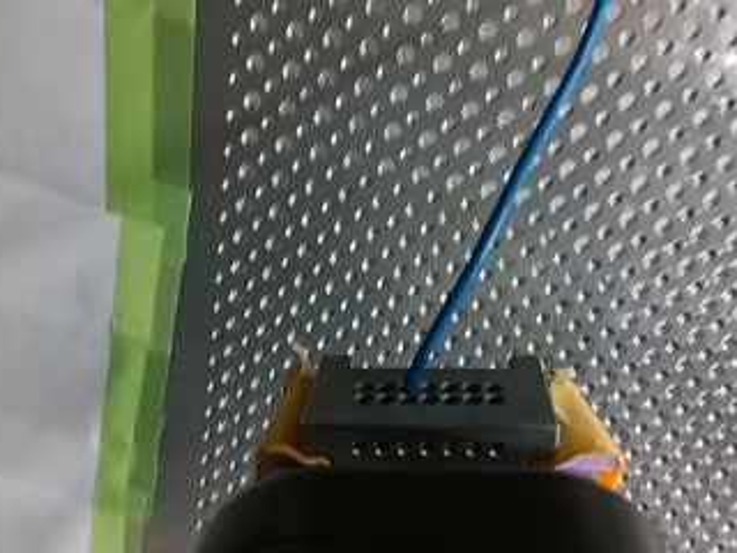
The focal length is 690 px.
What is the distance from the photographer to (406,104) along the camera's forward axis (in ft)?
1.25

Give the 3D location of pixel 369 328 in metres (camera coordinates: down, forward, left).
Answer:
(0.033, 0.437, -0.001)

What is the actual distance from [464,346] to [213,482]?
0.21 metres

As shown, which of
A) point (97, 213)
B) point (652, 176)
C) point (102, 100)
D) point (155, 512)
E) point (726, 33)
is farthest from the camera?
point (155, 512)

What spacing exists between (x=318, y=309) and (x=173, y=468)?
17.2cm

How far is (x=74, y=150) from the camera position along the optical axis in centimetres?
42.6

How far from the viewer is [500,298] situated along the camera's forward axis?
41.6 centimetres

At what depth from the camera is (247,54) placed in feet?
1.27

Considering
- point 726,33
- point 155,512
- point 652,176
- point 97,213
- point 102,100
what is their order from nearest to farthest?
1. point 726,33
2. point 652,176
3. point 102,100
4. point 97,213
5. point 155,512

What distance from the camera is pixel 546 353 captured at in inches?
16.69

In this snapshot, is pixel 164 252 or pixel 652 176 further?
pixel 164 252

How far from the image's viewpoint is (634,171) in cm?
37.4

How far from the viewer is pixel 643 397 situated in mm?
424

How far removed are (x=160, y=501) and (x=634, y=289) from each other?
14.42 inches

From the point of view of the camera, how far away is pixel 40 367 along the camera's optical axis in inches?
19.52

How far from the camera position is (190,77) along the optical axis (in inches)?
15.60

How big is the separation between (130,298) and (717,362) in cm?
36.9

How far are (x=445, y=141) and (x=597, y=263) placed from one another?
4.52 inches

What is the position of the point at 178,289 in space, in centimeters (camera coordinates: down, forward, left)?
(0.8, 44.8, 11.9)

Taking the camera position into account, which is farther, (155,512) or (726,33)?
(155,512)

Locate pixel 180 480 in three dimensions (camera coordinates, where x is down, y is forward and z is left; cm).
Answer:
(14.7, 50.8, 13.4)

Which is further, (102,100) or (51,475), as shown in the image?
(51,475)

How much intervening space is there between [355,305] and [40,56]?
0.23 meters
